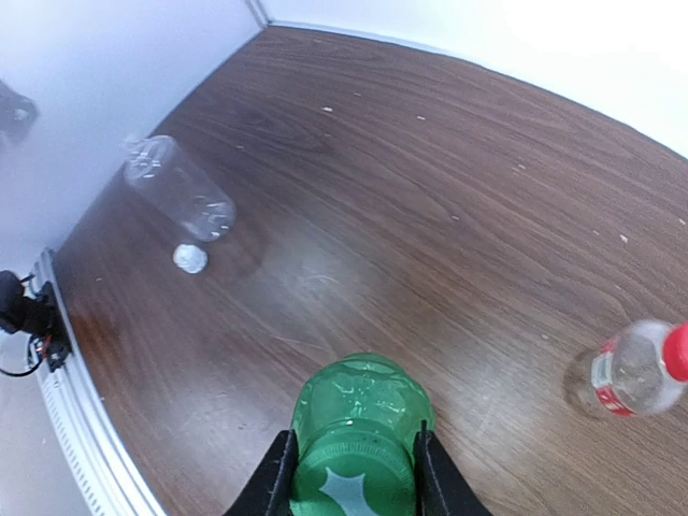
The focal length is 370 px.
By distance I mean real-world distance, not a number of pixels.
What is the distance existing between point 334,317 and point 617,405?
0.855 ft

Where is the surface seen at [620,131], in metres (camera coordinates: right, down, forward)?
(0.333, -0.152, 0.344)

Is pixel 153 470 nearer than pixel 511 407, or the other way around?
pixel 511 407

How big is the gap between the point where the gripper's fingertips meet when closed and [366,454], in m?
0.015

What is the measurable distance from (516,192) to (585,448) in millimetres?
260

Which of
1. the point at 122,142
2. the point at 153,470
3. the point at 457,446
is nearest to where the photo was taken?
the point at 457,446

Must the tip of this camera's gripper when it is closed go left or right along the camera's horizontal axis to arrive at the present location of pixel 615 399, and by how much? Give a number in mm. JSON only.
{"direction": "right", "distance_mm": 166}

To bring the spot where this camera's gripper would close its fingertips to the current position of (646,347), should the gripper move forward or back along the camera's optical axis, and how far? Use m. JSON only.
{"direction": "forward", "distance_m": 0.062}

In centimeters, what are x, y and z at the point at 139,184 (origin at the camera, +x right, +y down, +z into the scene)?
(-22.3, -7.6, 33.9)

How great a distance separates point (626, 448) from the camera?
0.221 m

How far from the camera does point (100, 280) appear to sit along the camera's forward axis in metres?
0.496

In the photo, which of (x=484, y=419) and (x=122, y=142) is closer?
(x=484, y=419)

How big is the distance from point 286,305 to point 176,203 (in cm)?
16.9

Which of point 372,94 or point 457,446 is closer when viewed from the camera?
point 457,446

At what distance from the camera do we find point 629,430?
22.7 centimetres

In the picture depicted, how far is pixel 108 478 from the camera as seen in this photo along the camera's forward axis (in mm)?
343

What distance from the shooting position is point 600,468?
0.223 meters

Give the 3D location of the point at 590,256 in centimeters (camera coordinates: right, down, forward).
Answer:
(23.4, 0.1, 30.2)

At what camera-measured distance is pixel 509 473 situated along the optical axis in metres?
0.248

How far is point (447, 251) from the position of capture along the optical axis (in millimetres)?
351

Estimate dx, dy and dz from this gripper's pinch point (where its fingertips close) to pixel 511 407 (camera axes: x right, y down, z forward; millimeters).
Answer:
(136, 75, 180)

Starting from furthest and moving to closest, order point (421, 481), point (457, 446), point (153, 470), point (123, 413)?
1. point (123, 413)
2. point (153, 470)
3. point (457, 446)
4. point (421, 481)

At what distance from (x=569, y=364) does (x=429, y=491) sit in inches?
10.64

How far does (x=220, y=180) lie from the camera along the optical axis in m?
0.494

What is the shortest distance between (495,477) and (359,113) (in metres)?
0.451

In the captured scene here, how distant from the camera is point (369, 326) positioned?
34.2 centimetres

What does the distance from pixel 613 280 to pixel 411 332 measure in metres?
0.205
